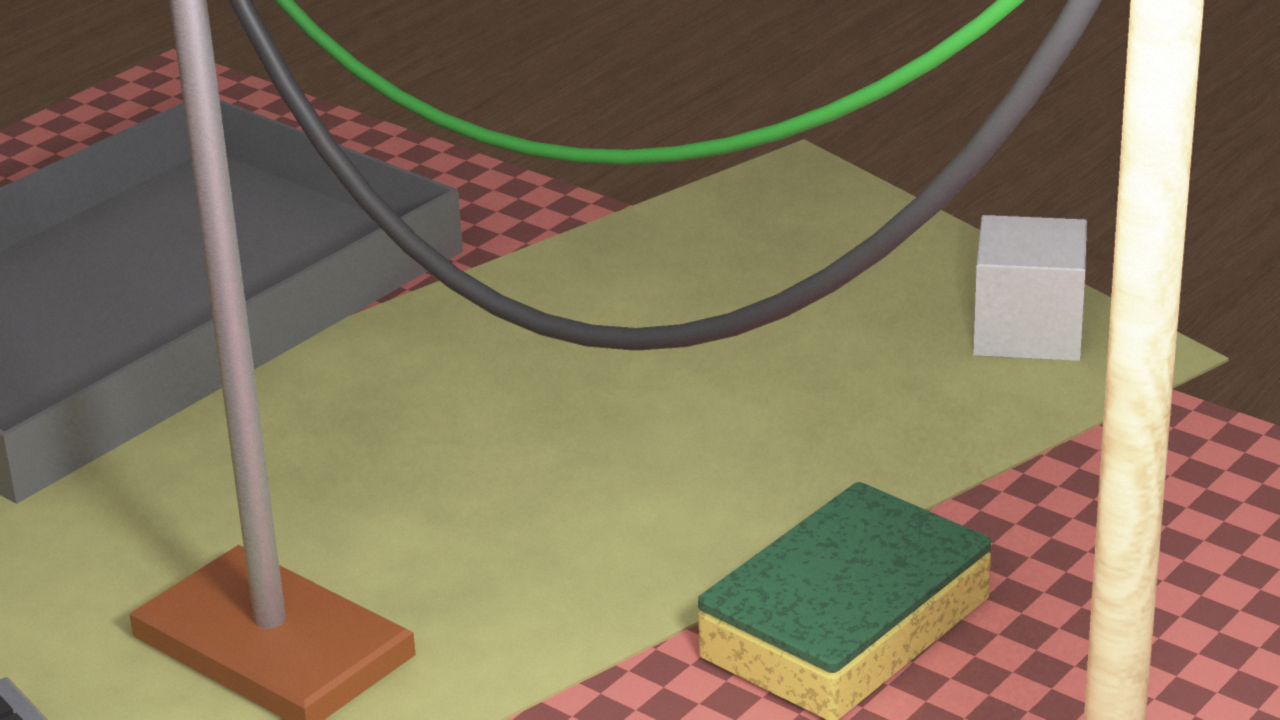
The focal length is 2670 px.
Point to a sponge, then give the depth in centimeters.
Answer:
(844, 599), 101.9 centimeters

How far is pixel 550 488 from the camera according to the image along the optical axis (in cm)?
114.4

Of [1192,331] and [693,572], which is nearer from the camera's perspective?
[693,572]

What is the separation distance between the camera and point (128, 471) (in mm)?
1167

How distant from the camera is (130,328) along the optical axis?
49.92 inches

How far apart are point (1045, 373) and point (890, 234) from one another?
484 millimetres

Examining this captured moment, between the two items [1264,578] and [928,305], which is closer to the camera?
[1264,578]

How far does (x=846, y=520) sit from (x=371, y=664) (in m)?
0.197

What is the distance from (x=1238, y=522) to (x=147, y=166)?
0.608 meters

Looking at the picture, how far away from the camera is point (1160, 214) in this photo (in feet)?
2.217

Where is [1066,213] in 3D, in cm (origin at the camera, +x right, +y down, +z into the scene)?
(44.3, -15.2, 277.3)

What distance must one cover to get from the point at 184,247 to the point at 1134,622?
2.326ft

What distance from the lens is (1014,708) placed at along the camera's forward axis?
1008 millimetres

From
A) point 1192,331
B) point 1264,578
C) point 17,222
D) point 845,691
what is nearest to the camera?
point 845,691

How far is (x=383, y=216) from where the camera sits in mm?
887

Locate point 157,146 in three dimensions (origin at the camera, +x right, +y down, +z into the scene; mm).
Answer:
(-253, -112, 1399)

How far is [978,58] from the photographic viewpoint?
3106 mm

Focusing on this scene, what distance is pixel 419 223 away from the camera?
129.6 cm
